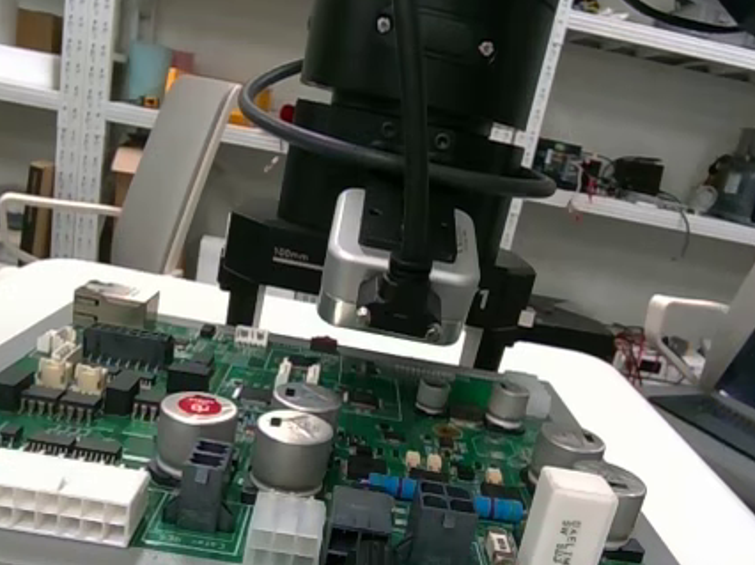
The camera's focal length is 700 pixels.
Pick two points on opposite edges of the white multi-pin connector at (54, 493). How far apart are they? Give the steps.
Real span ~ 1.6 cm
Edges: (49, 535), (60, 458)
Span in pixels = sqrt((60 - 49)**2 + (535 - 458)**2) = 78 px
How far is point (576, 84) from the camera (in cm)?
287.2
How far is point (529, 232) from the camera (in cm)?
294.0
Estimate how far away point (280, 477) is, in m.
0.156
